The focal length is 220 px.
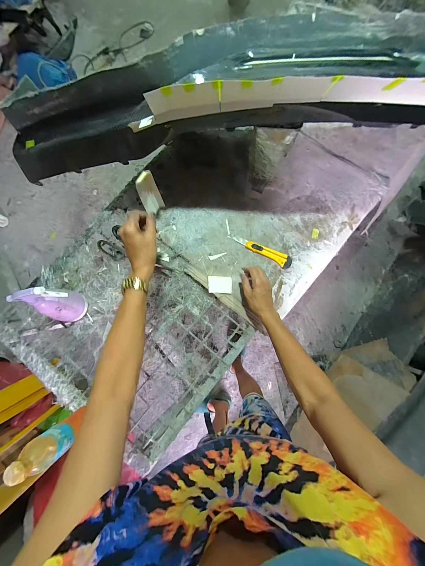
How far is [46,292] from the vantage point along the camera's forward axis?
47.8 centimetres

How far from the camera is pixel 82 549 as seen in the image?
0.627 ft

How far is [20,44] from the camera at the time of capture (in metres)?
1.679

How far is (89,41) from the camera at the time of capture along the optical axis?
1659 millimetres

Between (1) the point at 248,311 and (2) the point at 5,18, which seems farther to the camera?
(2) the point at 5,18

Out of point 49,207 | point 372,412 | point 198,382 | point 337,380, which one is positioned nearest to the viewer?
point 198,382

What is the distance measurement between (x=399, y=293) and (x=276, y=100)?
1253 mm

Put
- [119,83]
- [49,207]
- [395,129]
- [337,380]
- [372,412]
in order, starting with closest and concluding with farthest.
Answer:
[119,83]
[395,129]
[372,412]
[337,380]
[49,207]

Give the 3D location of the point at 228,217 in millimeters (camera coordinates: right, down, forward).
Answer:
(49, -207, 696)

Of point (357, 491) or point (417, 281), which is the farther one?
point (417, 281)

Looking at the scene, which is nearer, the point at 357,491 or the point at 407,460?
the point at 357,491

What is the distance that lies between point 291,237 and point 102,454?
664mm

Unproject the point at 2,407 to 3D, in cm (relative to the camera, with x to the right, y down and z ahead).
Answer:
(-105.8, 62.9, 110.8)

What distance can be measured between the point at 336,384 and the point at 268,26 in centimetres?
143.4

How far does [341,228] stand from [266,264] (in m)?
0.264

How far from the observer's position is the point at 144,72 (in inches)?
16.17

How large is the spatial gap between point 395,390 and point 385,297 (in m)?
0.516

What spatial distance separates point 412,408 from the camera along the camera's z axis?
81.9 cm

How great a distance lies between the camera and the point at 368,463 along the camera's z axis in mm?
253

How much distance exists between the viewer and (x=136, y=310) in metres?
0.414

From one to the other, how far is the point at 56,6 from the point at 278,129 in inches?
100.70

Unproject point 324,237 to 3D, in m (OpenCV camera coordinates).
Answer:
(0.345, -0.140, 0.675)

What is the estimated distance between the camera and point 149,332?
0.639m
